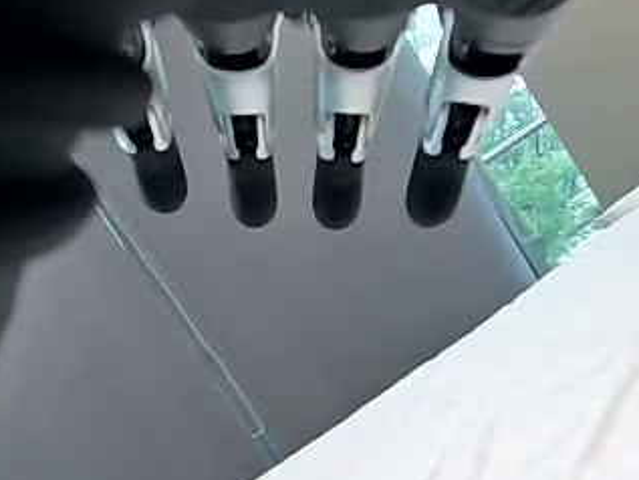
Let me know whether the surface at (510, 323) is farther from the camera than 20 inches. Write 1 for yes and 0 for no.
1
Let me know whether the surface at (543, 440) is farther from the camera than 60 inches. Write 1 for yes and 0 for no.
0
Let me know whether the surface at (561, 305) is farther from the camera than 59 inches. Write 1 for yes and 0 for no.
0
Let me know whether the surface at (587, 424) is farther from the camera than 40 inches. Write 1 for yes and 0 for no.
0
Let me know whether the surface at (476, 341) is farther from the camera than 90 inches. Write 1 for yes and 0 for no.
0
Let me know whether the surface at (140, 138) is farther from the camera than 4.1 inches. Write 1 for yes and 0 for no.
1
